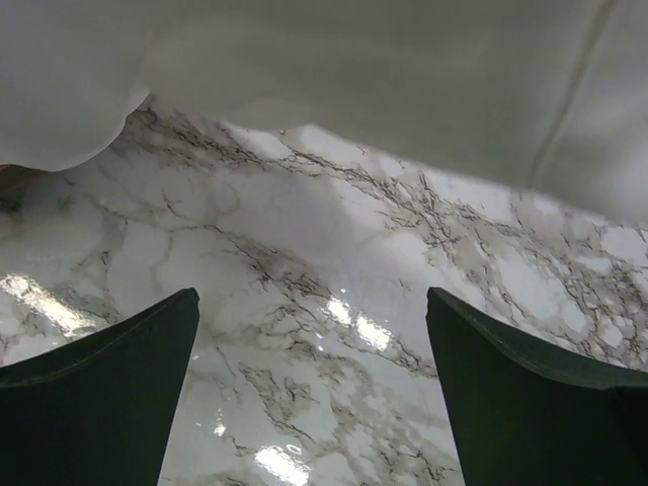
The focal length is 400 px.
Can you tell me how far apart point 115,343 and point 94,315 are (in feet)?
0.926

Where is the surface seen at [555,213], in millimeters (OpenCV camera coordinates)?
(240, -34, 413)

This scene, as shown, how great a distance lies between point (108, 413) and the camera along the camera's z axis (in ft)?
0.290

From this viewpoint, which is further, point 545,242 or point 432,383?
point 545,242

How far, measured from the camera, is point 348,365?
35.4 centimetres

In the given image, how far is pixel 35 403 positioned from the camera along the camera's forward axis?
66 mm

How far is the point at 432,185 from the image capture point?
398 mm

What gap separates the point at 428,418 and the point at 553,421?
1.052 ft

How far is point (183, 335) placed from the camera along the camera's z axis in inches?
5.30

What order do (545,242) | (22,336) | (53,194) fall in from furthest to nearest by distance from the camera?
1. (545,242)
2. (53,194)
3. (22,336)

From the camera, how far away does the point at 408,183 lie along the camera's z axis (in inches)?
15.54

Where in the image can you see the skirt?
[405, 81]

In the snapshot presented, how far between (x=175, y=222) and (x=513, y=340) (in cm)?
32.2

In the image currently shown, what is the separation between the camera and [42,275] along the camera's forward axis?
0.331m

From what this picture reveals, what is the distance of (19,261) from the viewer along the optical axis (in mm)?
331

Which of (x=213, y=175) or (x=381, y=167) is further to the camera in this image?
(x=381, y=167)

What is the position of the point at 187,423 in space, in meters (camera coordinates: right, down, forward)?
(-0.115, 0.148, 0.327)

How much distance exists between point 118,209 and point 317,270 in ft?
0.607
